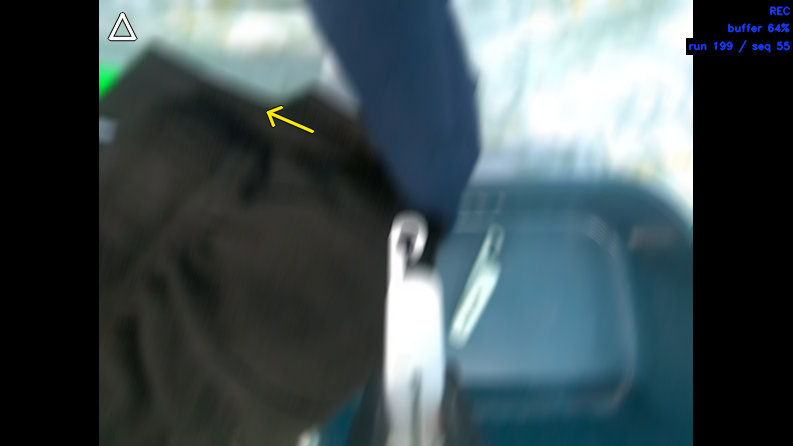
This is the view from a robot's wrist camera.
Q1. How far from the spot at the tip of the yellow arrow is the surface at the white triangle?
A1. 28.0 cm

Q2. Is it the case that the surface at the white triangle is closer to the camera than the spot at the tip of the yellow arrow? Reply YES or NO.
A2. NO

